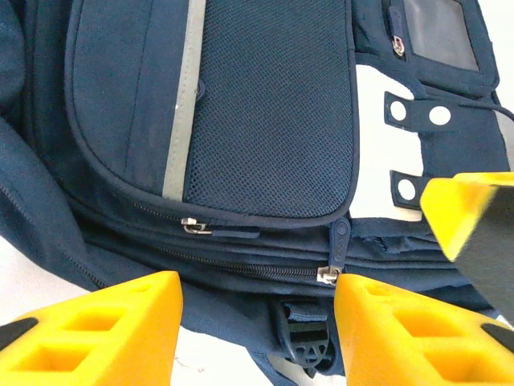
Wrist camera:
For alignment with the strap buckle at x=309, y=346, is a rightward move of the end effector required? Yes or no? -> yes
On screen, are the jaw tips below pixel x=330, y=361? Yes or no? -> no
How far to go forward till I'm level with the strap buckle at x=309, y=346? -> 3.4 centimeters
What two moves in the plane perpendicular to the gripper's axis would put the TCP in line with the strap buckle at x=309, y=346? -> 2.6 centimeters to the right, 7.7 centimeters down
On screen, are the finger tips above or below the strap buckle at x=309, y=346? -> above
